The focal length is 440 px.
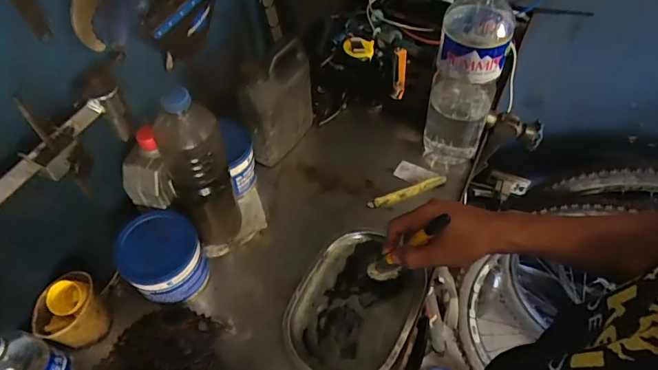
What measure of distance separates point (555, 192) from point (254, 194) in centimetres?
76.7

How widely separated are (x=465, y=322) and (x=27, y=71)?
1.158 m

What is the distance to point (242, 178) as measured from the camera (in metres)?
0.687

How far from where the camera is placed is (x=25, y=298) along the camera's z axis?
0.528 meters

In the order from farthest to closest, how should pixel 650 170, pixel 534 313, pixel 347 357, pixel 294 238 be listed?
1. pixel 534 313
2. pixel 650 170
3. pixel 294 238
4. pixel 347 357

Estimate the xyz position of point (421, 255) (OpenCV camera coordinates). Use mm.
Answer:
(106, 81, 506)

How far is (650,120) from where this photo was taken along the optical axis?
100.6 cm

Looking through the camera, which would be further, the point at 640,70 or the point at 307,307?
the point at 640,70

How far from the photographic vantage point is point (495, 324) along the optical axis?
126.7 cm

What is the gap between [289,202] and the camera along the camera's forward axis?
0.716 meters

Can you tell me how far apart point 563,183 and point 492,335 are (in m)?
0.476

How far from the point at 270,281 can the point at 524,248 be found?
35.0 cm

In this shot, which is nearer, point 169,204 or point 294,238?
point 169,204

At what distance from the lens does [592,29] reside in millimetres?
935

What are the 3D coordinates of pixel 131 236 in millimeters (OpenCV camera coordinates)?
(-254, 67, 571)

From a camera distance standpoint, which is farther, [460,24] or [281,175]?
[281,175]

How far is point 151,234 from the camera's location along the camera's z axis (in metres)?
0.581

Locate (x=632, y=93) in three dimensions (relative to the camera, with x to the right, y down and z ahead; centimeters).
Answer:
(68.4, -20.7, 99.8)

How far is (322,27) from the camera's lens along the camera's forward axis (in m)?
0.827

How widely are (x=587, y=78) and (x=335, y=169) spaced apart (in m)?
0.674

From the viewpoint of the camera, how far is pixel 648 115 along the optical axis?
1.005 m

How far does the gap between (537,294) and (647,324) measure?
1.086 m

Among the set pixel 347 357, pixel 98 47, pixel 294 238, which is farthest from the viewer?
pixel 294 238
